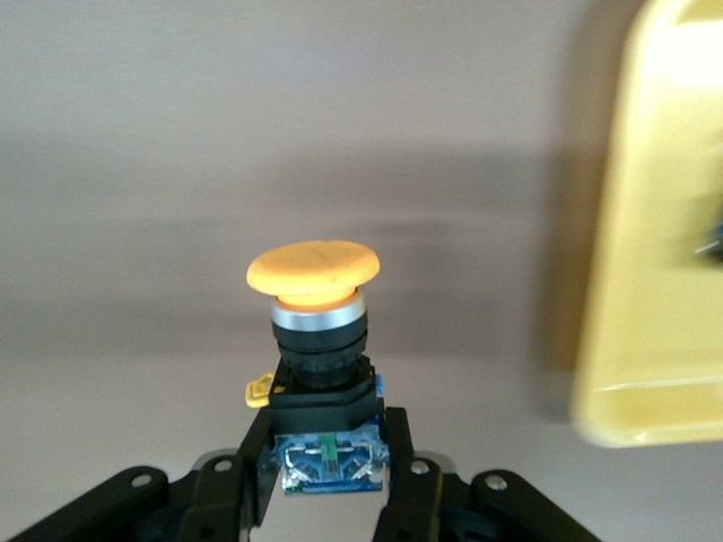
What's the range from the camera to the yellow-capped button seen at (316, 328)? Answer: 0.128 meters.
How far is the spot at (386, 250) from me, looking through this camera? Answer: The spot at (386, 250) sits about 0.248 meters away.
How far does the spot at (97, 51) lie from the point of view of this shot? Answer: I'd say 0.205 meters.
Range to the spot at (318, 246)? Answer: I'd say 0.151 meters.
